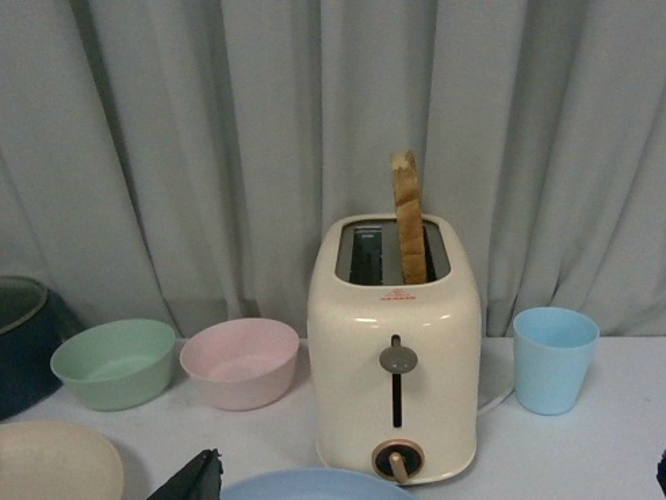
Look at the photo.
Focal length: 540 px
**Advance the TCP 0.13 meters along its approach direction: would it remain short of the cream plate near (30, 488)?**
Yes

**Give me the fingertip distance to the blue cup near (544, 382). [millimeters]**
409 millimeters

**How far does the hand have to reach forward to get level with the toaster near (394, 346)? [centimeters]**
22.0 centimeters

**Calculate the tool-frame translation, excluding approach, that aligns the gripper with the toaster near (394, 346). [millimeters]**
Right: 3 millimeters, down: 112 millimeters

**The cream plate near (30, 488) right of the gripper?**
No

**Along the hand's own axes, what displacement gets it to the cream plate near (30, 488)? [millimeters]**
Left: 287 millimeters, down: 255 millimeters, forward: 232 millimeters

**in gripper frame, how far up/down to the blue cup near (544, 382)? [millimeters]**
Down: 211 millimeters

